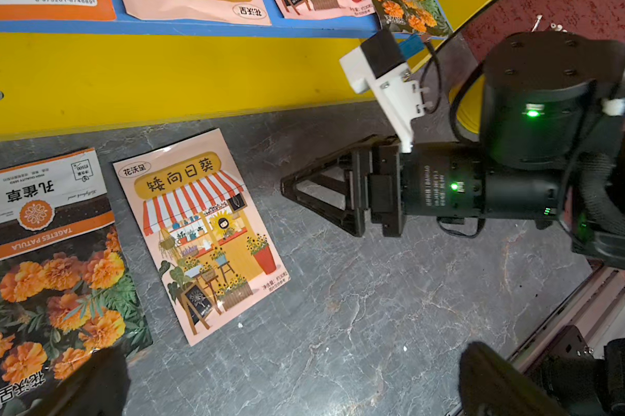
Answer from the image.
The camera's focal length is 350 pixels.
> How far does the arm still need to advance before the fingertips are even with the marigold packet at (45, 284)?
Estimated 14.6 cm.
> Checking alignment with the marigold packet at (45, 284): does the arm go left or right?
I'm going with left.
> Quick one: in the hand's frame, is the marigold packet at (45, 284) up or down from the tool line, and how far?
Go 11.7 cm down.
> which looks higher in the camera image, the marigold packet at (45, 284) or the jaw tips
The marigold packet at (45, 284) is higher in the camera image.
